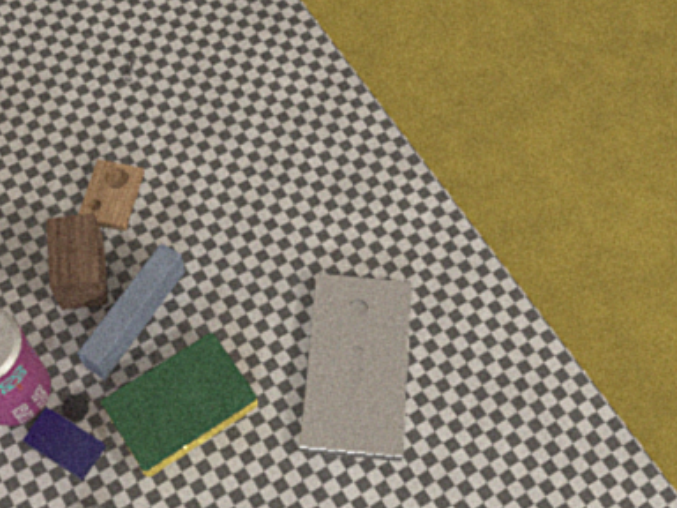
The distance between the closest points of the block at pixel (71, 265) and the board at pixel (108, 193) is 1.2 cm.
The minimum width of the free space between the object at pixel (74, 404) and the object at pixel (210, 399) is 1.4 cm.
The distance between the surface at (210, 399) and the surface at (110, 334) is 10.3 cm.
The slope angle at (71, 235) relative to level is 0 deg.
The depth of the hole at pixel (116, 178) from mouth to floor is 0.9 cm.
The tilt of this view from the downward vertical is 25 deg.
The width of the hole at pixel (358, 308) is 1.8 cm.
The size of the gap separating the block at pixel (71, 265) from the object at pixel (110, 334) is 1.9 cm.
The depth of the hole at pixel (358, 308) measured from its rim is 0.6 cm.
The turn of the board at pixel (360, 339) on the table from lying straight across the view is 86 deg.
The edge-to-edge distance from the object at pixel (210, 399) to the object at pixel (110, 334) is 2.3 cm.
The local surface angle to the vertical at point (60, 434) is 90 deg.
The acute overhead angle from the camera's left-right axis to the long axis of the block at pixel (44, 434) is 30 deg.
